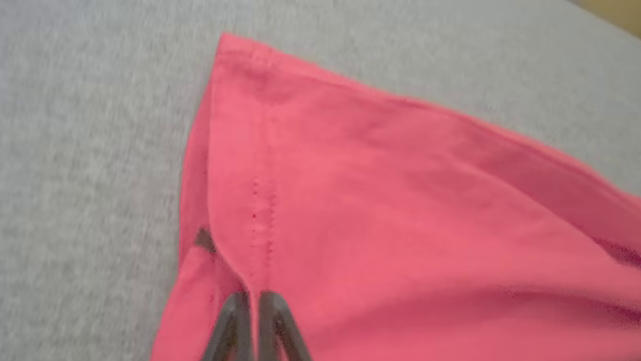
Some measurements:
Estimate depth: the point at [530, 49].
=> 30 cm.
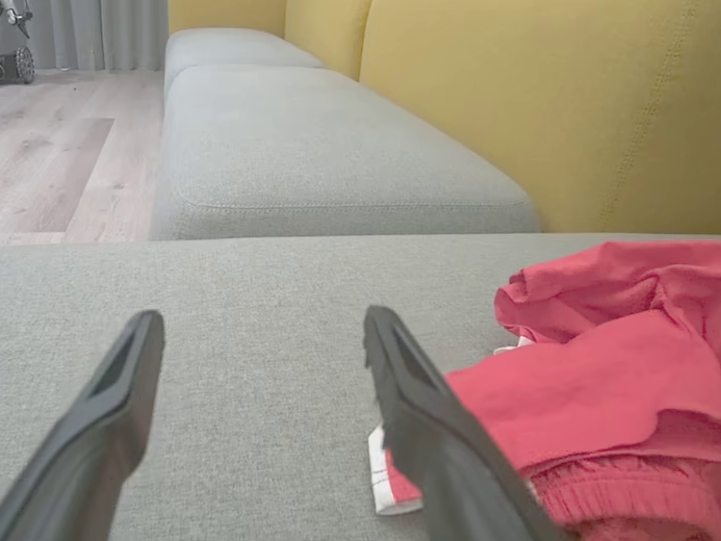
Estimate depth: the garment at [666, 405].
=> 23 cm.
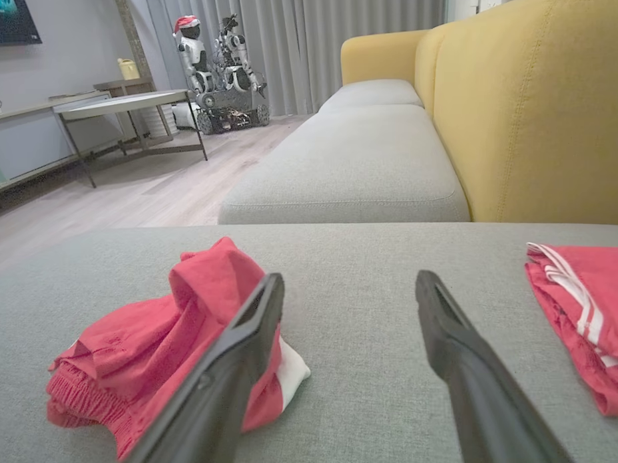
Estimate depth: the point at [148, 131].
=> 322 cm.
